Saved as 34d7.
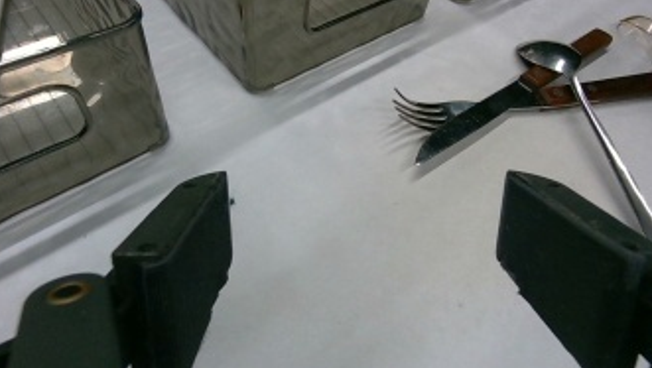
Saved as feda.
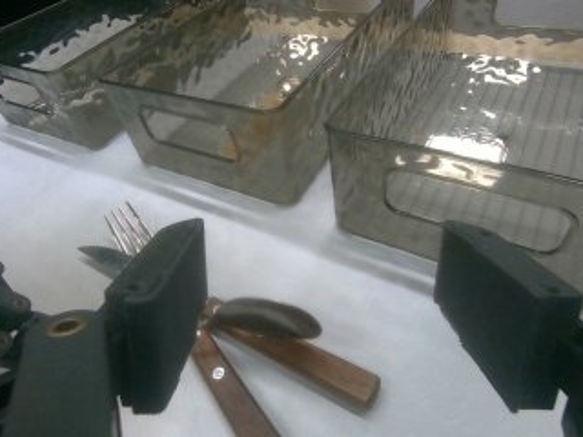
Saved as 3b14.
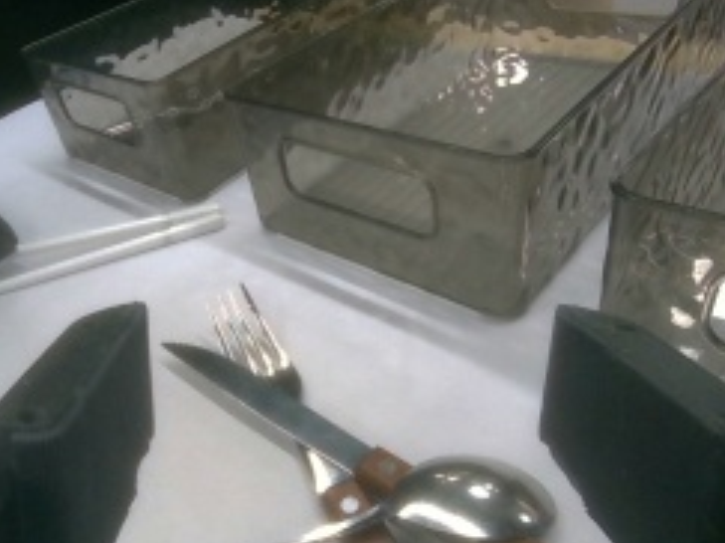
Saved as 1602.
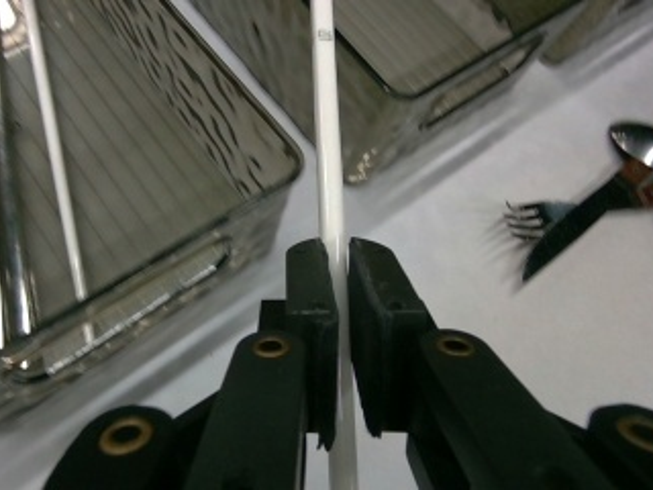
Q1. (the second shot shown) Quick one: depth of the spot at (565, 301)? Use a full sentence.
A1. The z-distance from the camera to the spot at (565, 301) is 66 mm.

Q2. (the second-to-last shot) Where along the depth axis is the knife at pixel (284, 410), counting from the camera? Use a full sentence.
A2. The knife at pixel (284, 410) is at a depth of 236 mm.

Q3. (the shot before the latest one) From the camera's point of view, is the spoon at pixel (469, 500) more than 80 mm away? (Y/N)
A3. Y

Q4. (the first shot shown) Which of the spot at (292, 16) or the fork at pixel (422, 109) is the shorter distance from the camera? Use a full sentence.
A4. In the comparison between the spot at (292, 16) and the fork at pixel (422, 109), the closer to the camera is the spot at (292, 16).

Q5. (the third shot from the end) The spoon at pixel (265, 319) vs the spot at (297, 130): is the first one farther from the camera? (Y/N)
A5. N

